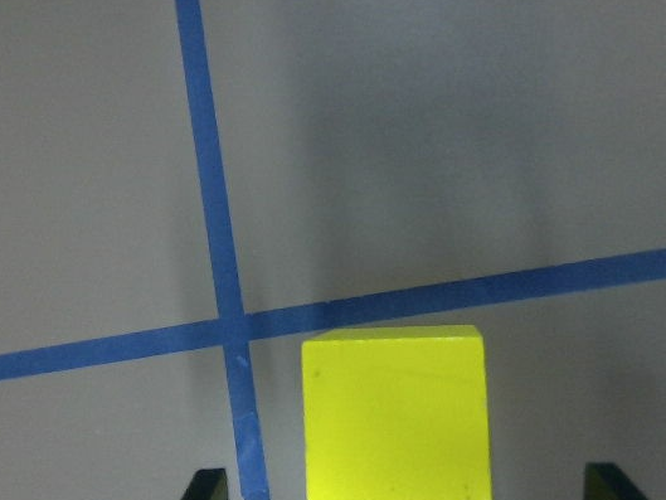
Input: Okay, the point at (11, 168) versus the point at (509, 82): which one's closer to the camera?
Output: the point at (509, 82)
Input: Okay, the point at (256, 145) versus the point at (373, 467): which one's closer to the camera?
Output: the point at (373, 467)
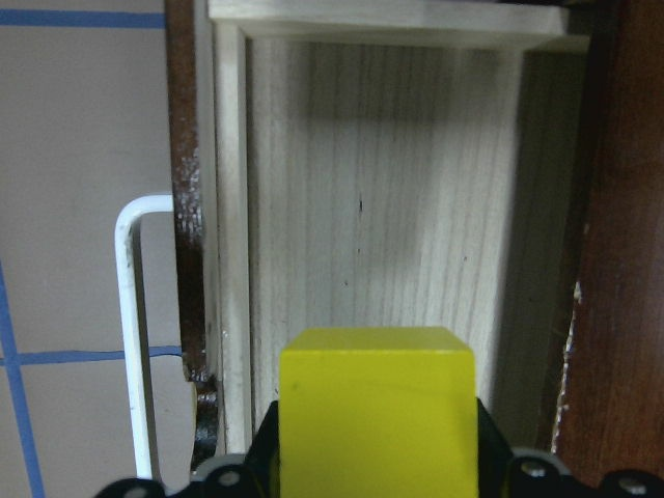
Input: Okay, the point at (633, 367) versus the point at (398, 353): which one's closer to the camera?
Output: the point at (398, 353)
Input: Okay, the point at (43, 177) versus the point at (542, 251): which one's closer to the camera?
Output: the point at (542, 251)
